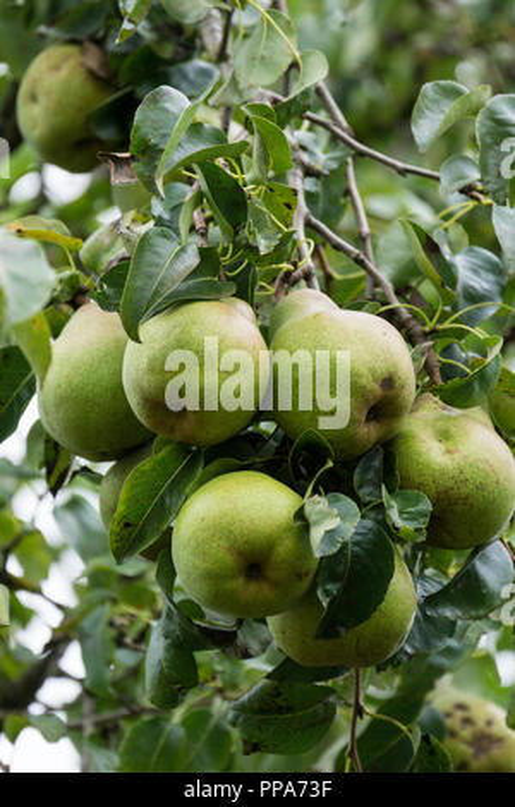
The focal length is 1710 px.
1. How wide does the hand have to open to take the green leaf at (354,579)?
3.3 cm wide.
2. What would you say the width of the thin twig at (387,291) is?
roughly 0.5 cm
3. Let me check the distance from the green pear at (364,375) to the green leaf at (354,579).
Around 9.6 cm.
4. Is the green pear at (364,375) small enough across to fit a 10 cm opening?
Yes.
